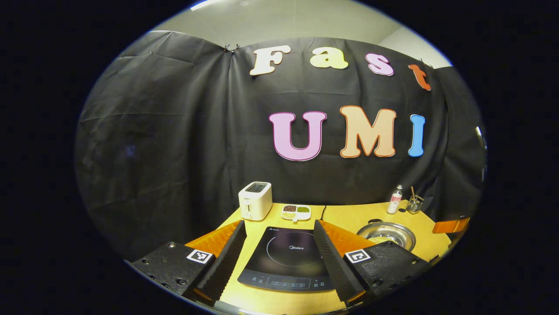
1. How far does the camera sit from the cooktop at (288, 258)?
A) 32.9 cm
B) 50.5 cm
A
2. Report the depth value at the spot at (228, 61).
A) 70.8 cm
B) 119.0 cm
A
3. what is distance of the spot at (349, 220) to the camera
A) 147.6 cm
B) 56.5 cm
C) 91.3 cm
B
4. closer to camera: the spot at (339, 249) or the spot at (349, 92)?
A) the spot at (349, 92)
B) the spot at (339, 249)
B
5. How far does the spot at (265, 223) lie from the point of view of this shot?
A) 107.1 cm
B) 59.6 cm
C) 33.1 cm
B
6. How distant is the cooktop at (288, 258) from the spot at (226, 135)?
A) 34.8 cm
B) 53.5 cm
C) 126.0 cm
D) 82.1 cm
D
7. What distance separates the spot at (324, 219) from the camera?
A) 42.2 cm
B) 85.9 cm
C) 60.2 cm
C
